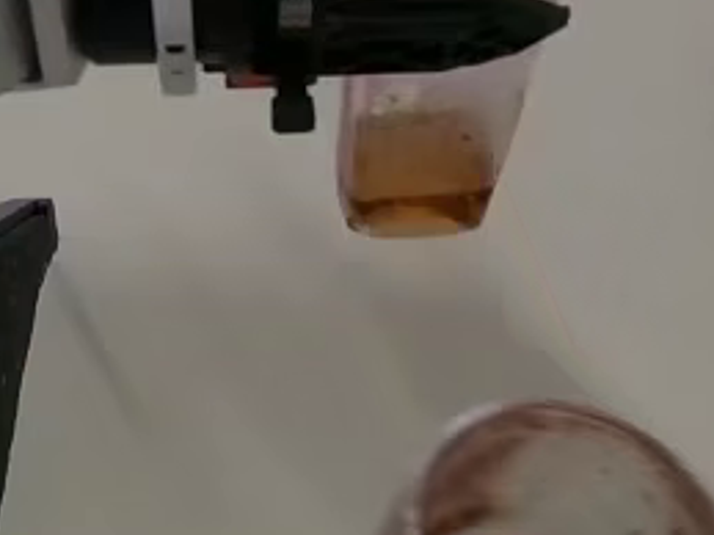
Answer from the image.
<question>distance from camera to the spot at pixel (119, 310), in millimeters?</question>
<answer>approx. 436 mm</answer>
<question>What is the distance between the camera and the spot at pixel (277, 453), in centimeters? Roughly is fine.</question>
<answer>approx. 40 cm</answer>
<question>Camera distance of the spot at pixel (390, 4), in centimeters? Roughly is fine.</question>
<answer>approx. 31 cm</answer>
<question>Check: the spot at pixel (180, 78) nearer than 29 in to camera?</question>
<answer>yes</answer>
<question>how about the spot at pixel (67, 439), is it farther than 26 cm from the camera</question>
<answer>yes</answer>
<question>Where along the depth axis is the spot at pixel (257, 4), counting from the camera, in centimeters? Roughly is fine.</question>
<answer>approx. 31 cm</answer>
